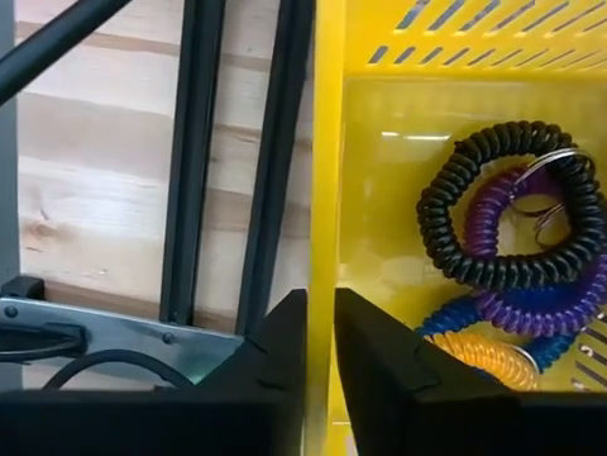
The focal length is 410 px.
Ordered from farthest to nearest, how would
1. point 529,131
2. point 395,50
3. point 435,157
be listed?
point 435,157 → point 529,131 → point 395,50

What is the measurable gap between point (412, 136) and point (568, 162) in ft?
0.24

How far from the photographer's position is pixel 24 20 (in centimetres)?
25.4

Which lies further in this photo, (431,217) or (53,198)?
(53,198)

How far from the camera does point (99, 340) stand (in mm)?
289

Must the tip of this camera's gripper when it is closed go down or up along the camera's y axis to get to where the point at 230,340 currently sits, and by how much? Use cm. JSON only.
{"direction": "down", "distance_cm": 5.8}

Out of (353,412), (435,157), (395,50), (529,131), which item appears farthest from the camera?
(435,157)

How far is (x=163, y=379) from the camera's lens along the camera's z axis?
0.937ft

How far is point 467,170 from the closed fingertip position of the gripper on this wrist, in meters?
0.13

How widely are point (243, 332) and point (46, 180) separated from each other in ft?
0.58

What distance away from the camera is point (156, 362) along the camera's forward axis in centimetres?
28.2

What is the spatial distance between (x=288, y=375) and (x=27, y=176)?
0.30 m

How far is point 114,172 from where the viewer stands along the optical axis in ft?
0.91

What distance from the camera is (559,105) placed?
0.22m

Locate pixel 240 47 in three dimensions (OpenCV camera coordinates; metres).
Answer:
(-0.039, -0.113, 0.255)

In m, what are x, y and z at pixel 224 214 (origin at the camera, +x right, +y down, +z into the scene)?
(-0.055, -0.009, 0.284)

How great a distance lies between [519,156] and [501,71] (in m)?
0.04

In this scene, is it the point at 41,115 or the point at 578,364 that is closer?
the point at 578,364

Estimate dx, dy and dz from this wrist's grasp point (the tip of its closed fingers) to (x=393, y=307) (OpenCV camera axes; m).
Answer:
(0.046, 0.025, 0.128)

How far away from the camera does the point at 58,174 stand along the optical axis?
11.05 inches

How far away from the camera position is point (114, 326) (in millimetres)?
286

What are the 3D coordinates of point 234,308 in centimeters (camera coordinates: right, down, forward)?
(-5.1, 6.0, 30.2)

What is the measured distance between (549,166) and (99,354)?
301 mm

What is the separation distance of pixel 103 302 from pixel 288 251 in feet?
0.48

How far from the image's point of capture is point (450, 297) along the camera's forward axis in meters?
0.24

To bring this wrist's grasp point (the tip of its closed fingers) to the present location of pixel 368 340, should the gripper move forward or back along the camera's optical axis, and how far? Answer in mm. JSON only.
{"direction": "back", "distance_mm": 33}

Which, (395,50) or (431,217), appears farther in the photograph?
(431,217)
